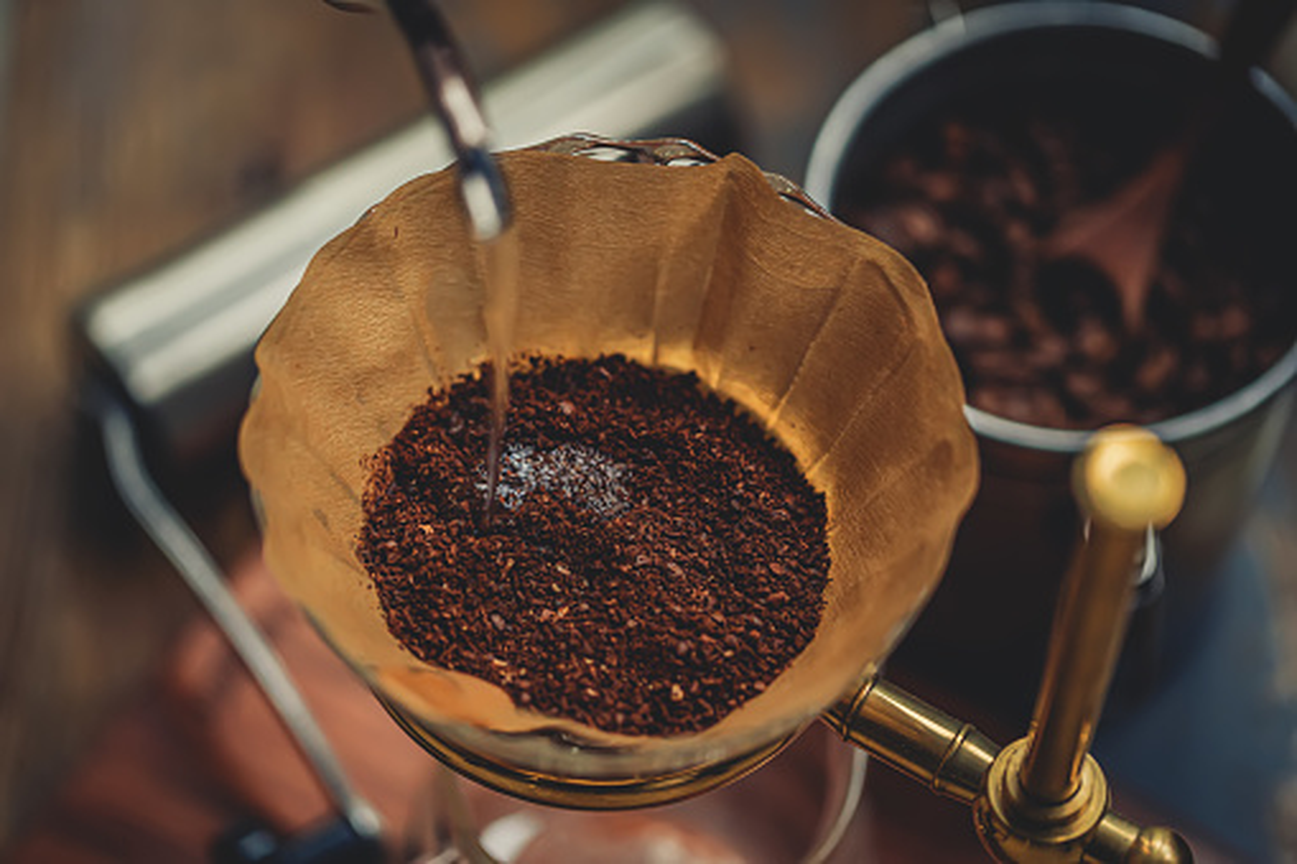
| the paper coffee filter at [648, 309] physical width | 113 millimeters |
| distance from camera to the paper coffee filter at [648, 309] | 421 millimeters |
